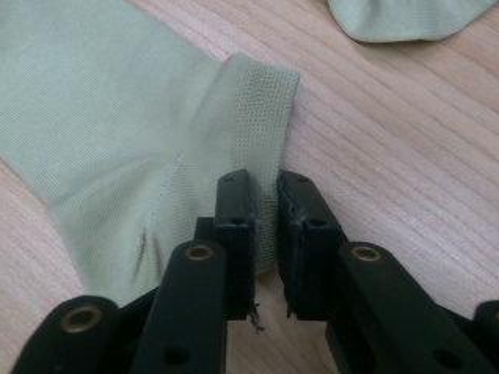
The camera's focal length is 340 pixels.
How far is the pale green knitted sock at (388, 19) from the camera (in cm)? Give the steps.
Physical size: about 5.3 cm
Endpoints: (336, 19), (473, 19)
Size in the image = 473 - 336 = 137 px
Distance from the camera = focal length * physical size / size in the image = 340 * 5.3 / 137 = 13.2 cm
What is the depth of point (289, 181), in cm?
9.2
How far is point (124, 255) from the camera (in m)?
0.097
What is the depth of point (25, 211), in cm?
11.8
